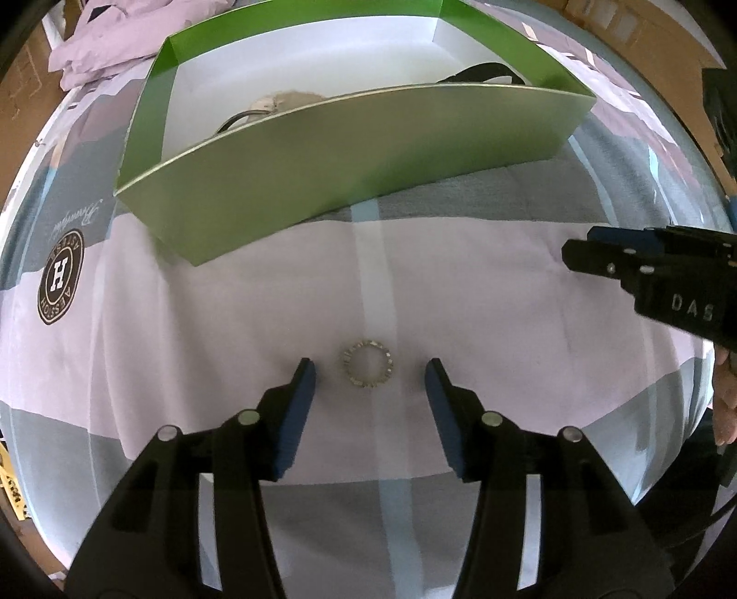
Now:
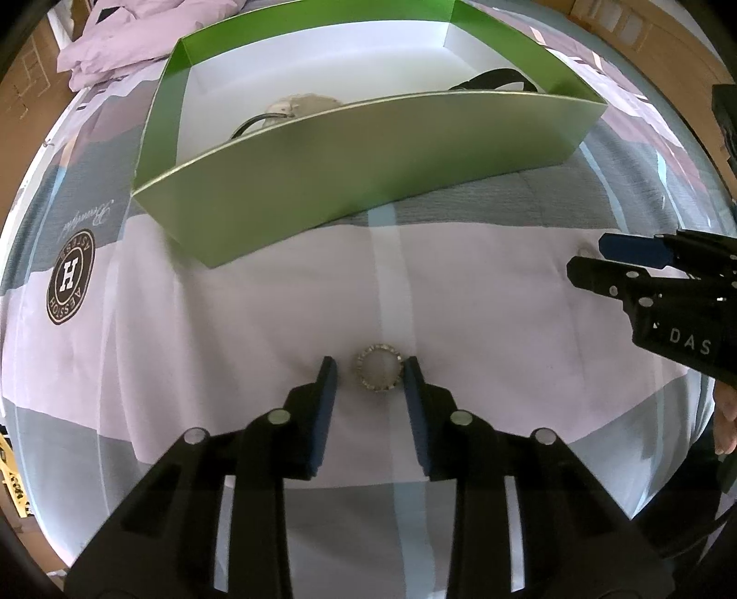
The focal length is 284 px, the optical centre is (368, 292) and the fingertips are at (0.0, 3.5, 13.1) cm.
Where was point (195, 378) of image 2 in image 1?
[180, 375]
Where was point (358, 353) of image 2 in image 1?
[345, 348]
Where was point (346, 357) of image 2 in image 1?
[330, 353]
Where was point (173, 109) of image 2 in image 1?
[160, 107]
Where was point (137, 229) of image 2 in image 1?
[123, 228]
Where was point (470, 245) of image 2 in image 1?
[454, 239]
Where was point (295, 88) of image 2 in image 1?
[279, 85]
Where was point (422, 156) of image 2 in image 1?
[404, 151]
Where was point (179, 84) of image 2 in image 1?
[166, 82]
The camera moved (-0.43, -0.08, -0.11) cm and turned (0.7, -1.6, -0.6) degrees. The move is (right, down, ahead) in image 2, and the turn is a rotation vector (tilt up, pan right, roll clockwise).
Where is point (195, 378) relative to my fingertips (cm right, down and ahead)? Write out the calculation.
Match in image 1: (180, 375)
Lens distortion: too large to triangulate
Estimated depth ≈ 11.3 cm
Right of the camera ≈ -8.3 cm
Down from the camera ≈ 4.1 cm
Offset = (right, down, depth) - fingertips = (-8.3, 4.1, 11.3) - (0.0, 3.5, 13.1) = (-8.3, 0.6, -1.8) cm
Between the fingers? no
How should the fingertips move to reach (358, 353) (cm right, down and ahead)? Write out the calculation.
Match in image 1: (345, 348)
Lens distortion: small
Without the rotation = (345, 348) rotated by (-0.7, 1.6, 0.6) degrees = (352, 351)
Disparity in x = 352 - 358 = -6 px, too small to triangulate
Estimated depth ≈ 12.9 cm
Right of the camera = (x - centre x) * depth / focal length = (358 - 368) * 12.9 / 284 = -0.5 cm
Down from the camera = (y - centre y) * depth / focal length = (353 - 292) * 12.9 / 284 = 2.8 cm
Offset = (right, down, depth) - fingertips = (-0.5, 2.8, 12.9) - (0.0, 3.5, 13.1) = (-0.5, -0.7, -0.2) cm
Between the fingers? yes
